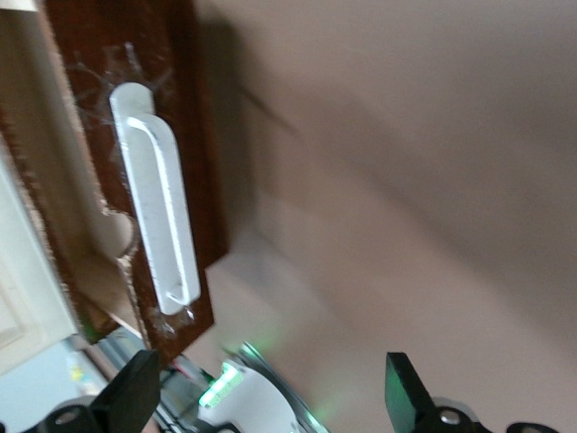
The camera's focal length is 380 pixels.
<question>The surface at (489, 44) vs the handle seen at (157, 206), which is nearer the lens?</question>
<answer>The surface at (489, 44).</answer>
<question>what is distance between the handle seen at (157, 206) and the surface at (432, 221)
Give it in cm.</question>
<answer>23.6 centimetres.</answer>
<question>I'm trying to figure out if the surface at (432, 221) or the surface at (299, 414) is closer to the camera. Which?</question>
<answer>The surface at (432, 221).</answer>
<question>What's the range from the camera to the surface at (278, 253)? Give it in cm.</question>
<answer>50.4 centimetres.</answer>
